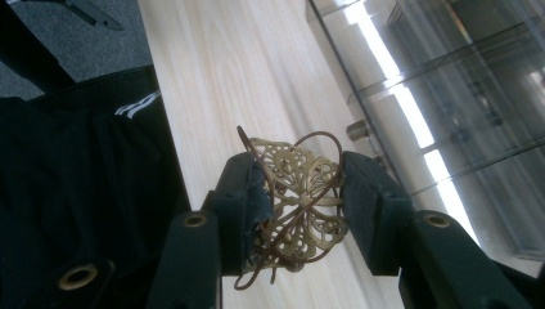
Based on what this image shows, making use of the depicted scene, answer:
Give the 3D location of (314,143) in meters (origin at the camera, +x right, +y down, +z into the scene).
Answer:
(0.038, -0.010, 0.251)

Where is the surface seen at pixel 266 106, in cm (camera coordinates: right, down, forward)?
(-0.5, -4.4, 26.0)

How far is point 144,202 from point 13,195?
4.78 inches

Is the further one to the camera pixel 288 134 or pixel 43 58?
pixel 43 58

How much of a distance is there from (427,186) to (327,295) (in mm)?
125

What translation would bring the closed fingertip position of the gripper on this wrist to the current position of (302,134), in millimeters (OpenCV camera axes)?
(19, -24, 141)

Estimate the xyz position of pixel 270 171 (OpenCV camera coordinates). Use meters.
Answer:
(0.000, 0.006, 0.097)

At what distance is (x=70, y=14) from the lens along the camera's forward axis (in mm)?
1015

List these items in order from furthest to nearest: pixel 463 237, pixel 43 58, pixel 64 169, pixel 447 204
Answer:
pixel 43 58 → pixel 64 169 → pixel 447 204 → pixel 463 237

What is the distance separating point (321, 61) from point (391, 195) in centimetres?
22.2

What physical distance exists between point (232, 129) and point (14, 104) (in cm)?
27.7

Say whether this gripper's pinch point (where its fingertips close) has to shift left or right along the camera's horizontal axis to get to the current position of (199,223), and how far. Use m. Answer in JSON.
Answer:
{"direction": "left", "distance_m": 0.026}

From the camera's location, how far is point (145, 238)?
0.973 feet

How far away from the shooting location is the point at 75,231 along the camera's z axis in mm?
285

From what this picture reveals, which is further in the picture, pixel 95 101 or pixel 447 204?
pixel 95 101

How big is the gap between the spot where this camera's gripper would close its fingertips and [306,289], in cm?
15.1

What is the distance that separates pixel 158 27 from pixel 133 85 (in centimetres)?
21.2

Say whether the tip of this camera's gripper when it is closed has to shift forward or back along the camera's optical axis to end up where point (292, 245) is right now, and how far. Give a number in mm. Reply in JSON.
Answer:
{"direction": "back", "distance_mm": 22}

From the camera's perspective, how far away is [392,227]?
7.2 cm

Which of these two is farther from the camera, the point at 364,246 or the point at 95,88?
the point at 95,88

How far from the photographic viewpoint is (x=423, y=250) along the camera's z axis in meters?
0.060

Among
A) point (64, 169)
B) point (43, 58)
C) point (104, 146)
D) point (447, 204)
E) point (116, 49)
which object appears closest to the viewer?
point (447, 204)

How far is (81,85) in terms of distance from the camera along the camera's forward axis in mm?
462

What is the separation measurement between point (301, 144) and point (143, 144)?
0.197 meters

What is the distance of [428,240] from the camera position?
0.199 feet

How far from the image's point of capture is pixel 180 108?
26.1 centimetres

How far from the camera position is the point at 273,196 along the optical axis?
9.3 centimetres
